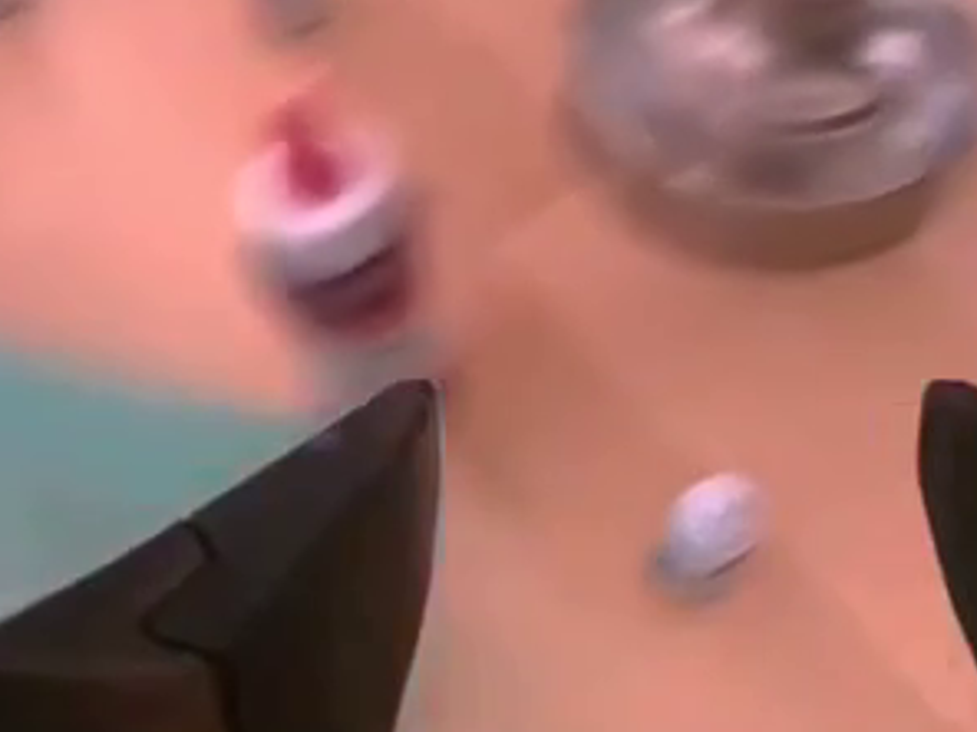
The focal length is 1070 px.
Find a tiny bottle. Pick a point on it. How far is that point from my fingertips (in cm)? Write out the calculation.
Where the fingertips would meet: at (705, 438), depth ≈ 10.9 cm
Tiny bottle: at (704, 532), depth ≈ 23.4 cm
Forward = object depth - fingertip depth = 23.4 - 10.9 = 12.5 cm
Right of the fingertips ≈ 1.2 cm
Down from the fingertips ≈ 4.2 cm
Total distance = √(forward² + right² + down²) = √(12.5² + 1.2² + 4.2²) = 13.2 cm
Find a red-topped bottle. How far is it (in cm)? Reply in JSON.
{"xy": [331, 229], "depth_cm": 20.6}
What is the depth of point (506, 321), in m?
0.31
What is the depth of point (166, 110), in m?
0.34
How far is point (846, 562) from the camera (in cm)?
27.2
